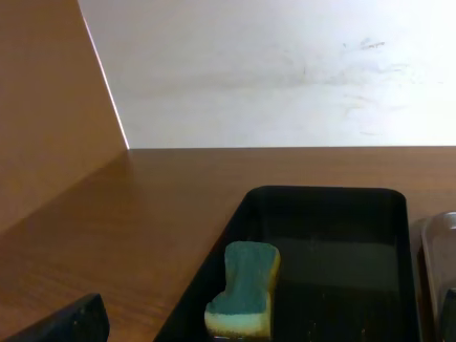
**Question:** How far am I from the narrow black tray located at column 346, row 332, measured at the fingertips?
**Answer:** Approximately 21.5 cm.

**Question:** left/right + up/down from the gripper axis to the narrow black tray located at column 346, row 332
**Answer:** Move the gripper 5.9 cm right and 15.9 cm down.

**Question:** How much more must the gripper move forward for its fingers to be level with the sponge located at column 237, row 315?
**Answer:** Roughly 13.2 cm.

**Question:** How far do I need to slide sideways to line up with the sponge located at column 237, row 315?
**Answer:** Probably 3.1 cm left.

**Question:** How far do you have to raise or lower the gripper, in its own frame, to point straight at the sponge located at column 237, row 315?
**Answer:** The sponge located at column 237, row 315 is 14.0 cm down.

